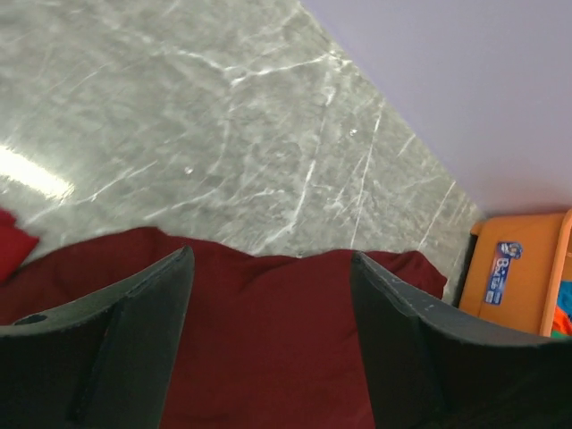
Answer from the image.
If I'm looking through this camera, how far away is the spot at [337, 146]? Round it.
=> 49 centimeters
Let me know the depth of the spot at [486, 168]. Round it.
=> 61 centimeters
How far away does the spot at [402, 164] sit from the point where this was shot? Round it.
=> 57 centimeters
How far does the camera sit from the spot at [224, 259]? Round it.
=> 38 centimeters
Is the spot at [331, 376] nearer to the point the photo was taken from than the spot at [67, 16]? Reply YES or NO.
=> NO
How much distance lies between the spot at [402, 164] and the spot at [337, 146], point to point? Round it.
=> 15 centimeters
Calculate the distance from the spot at [224, 259] to the spot at [343, 187]. Round it.
=> 21 centimeters
I need to know if the spot at [343, 187] is closer than 110 centimeters to the camera. Reply YES or NO.
=> YES
